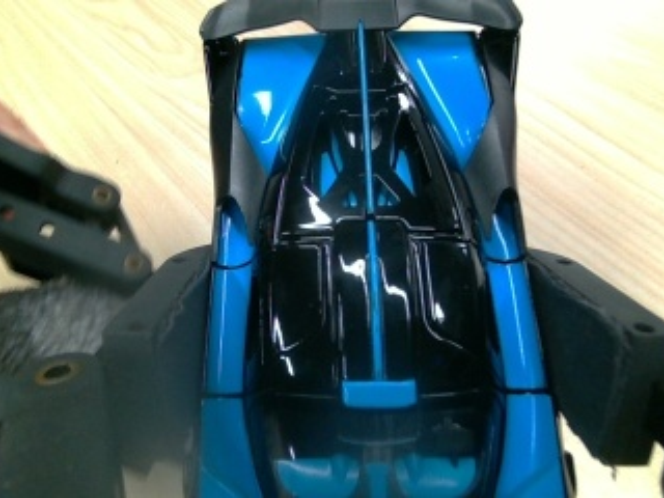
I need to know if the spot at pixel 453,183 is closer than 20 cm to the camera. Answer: Yes.
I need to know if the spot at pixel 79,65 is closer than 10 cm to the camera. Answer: No.
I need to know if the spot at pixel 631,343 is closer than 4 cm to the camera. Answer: No.
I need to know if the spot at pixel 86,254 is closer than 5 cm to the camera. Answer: No.
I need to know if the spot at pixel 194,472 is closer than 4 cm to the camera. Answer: No.
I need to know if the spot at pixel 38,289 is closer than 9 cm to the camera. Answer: No.
